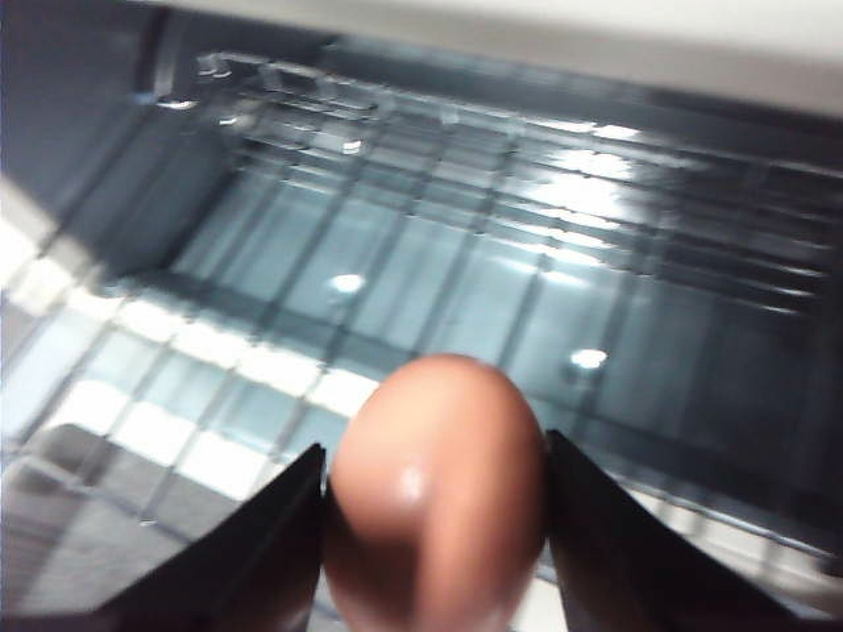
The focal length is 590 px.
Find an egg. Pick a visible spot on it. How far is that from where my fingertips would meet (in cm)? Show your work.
Where the fingertips would meet: pixel (436, 456), depth: about 12.3 cm
Egg: pixel (435, 514), depth: about 9.4 cm
Forward = object depth - fingertip depth = 9.4 - 12.3 = -2.9 cm
Right of the fingertips: about 0.0 cm
Down from the fingertips: about 0.2 cm
Total distance = sqrt(forward^2 + right^2 + down^2) = sqrt((-2.9)^2 + 0.0^2 + 0.2^2) = 2.9 cm
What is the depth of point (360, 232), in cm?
25.6
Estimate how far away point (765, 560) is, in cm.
18.1
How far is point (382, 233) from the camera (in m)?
0.254
